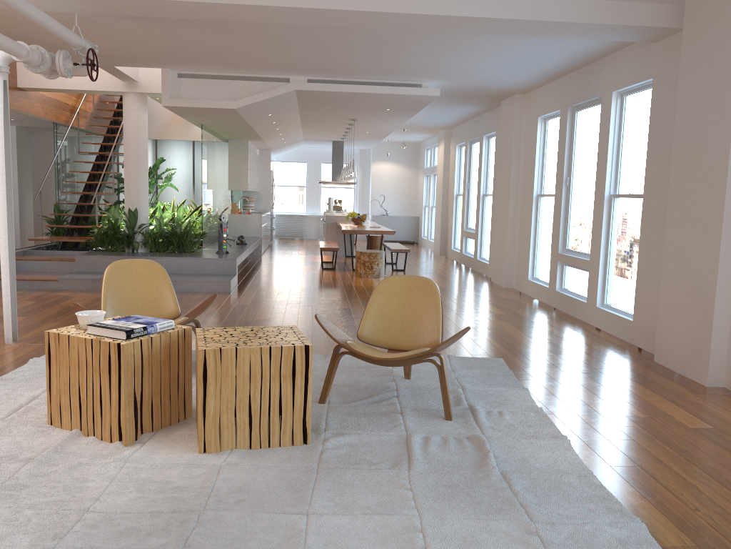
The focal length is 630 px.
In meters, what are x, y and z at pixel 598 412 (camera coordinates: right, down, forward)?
(1.41, 0.83, 3.84)

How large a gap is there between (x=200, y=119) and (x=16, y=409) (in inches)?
248

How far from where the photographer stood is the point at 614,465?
3063mm

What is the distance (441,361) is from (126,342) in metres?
1.70

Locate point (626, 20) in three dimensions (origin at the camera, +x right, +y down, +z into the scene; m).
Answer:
(2.02, -1.96, 4.90)

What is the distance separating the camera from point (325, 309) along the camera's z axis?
697 cm

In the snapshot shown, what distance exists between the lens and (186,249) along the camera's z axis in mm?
9008

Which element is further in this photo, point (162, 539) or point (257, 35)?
point (257, 35)

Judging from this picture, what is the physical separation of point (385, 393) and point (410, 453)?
3.02ft

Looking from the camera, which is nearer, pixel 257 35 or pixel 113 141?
pixel 257 35

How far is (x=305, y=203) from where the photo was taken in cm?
1790

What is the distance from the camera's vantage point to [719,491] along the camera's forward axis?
282 centimetres

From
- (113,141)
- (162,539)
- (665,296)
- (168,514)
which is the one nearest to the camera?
(162,539)

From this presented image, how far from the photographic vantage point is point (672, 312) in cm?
488

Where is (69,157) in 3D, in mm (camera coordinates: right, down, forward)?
(-5025, -1982, 10750)

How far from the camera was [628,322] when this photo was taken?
579 centimetres

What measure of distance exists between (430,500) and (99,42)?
18.9 feet

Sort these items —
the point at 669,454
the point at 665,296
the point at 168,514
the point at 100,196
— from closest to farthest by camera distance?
the point at 168,514, the point at 669,454, the point at 665,296, the point at 100,196

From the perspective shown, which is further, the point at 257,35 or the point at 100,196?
the point at 100,196

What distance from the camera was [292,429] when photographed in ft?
10.4

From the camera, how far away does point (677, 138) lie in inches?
191

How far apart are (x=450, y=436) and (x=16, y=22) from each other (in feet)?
17.3

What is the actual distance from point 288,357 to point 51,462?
46.0 inches
